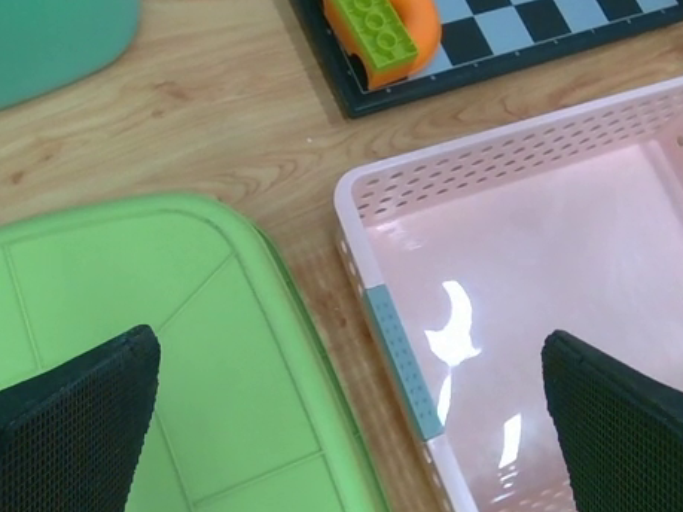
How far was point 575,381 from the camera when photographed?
0.417 ft

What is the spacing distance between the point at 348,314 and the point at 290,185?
9.5 centimetres

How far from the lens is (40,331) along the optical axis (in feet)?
0.99

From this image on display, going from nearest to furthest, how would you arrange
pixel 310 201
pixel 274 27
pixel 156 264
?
pixel 156 264 → pixel 310 201 → pixel 274 27

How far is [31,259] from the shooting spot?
1.017 feet

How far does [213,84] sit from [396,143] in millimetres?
133

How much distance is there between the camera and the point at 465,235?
0.44 meters

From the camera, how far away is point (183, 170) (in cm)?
42.0

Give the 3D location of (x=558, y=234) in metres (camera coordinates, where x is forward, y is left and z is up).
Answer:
(0.449, -0.153, 0.015)

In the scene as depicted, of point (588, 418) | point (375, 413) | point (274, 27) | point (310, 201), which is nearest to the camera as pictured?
point (588, 418)

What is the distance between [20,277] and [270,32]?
0.26 m

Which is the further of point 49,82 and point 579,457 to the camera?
point 49,82

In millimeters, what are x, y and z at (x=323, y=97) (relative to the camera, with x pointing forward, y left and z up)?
(454, 12, 112)

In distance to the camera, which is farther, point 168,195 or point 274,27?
point 274,27

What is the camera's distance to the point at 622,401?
0.10 m

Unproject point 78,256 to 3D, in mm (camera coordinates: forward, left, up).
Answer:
(314, 128, 0)

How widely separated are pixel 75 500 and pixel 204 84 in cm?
37.4

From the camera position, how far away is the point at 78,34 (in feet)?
1.25

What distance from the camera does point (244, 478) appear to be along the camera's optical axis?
293mm

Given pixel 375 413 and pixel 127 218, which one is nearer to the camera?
pixel 127 218

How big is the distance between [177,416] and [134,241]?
0.09 meters

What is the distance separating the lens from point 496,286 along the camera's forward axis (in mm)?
429

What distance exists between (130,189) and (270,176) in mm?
89
